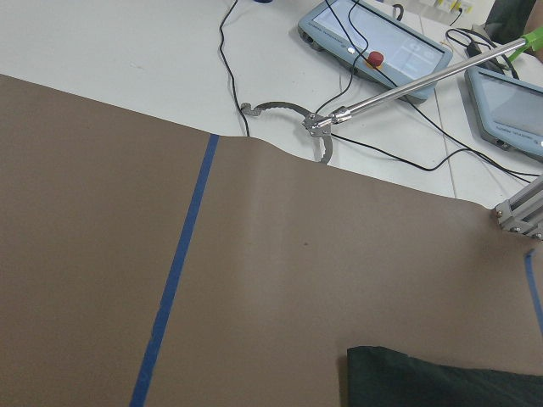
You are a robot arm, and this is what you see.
**how much deeper in the frame is point (392, 230) than point (14, 242)
A. 9.0 inches
B. 2.3 inches
C. 4.6 inches
D. 17.8 inches**
C

**What's the range from the camera to point (399, 390)?
A. 18.9 inches
B. 13.5 inches
C. 9.6 inches
D. 6.9 inches**
B

**How distant is point (159, 156) from point (137, 173)? (Unit: inches)**
1.2 inches

**Which sits closer to the camera, point (369, 193) or point (137, 173), in this frame?
A. point (369, 193)
B. point (137, 173)**
B

